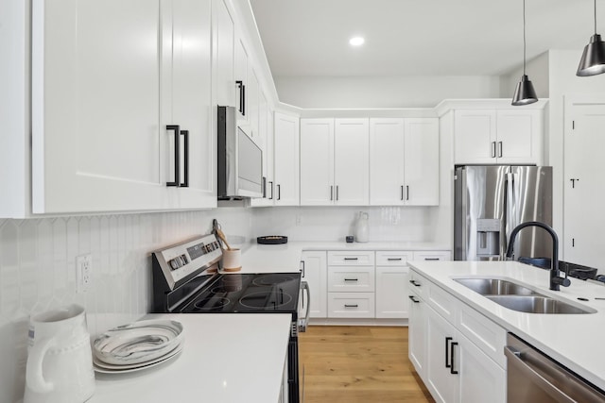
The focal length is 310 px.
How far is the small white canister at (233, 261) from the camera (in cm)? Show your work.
Edges: (232, 248), (232, 271)
Physical size ≈ 16.4 cm
Apparent size = 271 - 248 = 23 px
Distance from the camera = focal length · physical size / apparent size = 310 · 16.4 / 23 = 221.0 cm
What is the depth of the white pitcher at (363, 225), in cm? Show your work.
Edges: (362, 211), (362, 242)
Physical size ≈ 38.1 cm
Apparent size = 242 - 211 = 31 px
Distance from the camera = focal length · physical size / apparent size = 310 · 38.1 / 31 = 381.0 cm
